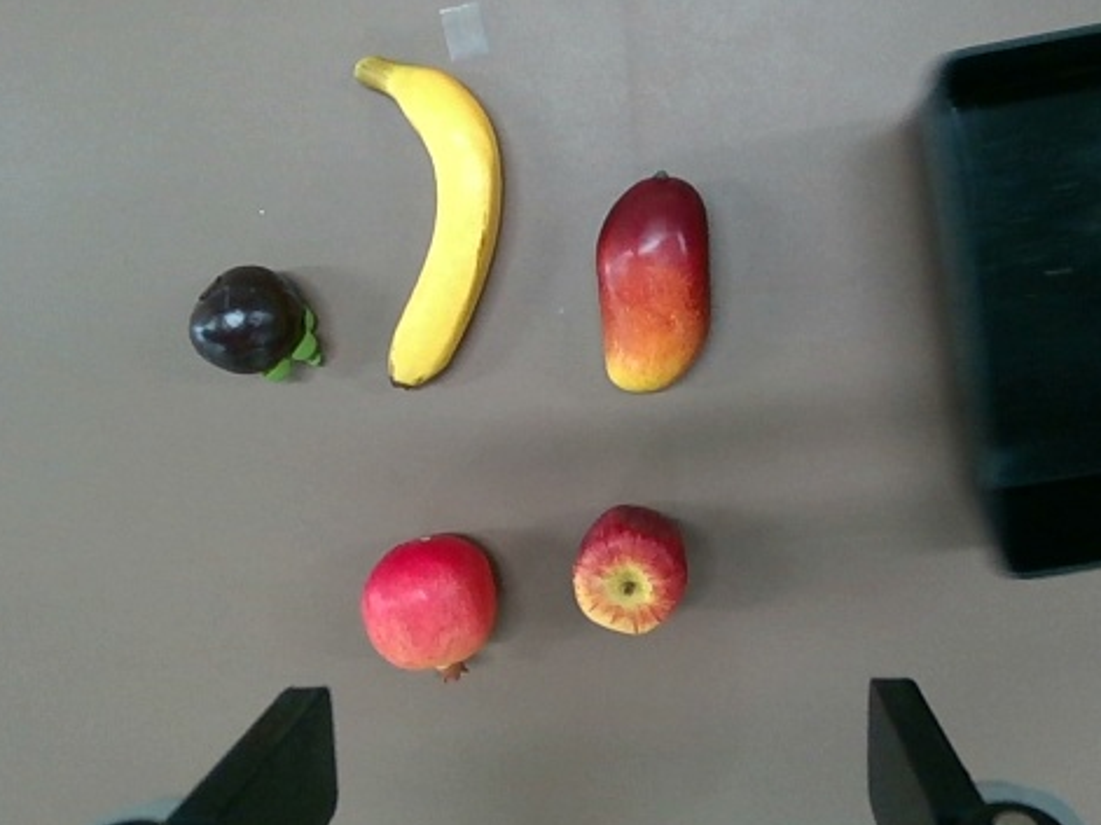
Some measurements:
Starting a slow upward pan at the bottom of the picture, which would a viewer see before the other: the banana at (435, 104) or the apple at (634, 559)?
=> the apple
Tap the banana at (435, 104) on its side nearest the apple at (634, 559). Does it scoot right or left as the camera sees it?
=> left
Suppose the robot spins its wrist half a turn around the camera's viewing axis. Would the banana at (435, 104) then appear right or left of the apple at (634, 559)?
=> right
